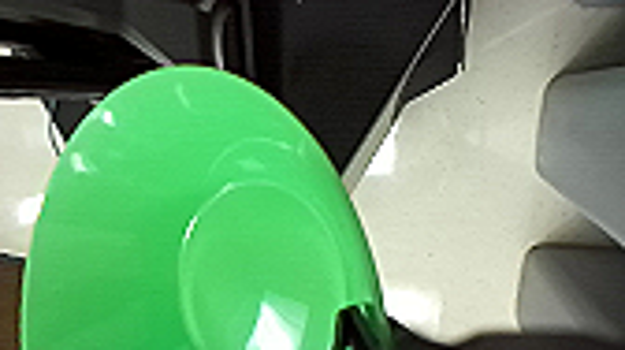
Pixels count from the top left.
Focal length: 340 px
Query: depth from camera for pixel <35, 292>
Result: 17.2 cm
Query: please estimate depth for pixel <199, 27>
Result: 33.0 cm
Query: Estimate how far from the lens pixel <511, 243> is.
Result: 69.2 cm
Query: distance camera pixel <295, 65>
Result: 38.6 cm
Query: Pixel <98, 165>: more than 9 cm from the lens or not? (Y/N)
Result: Y
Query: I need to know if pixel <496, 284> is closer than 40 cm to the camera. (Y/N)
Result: N
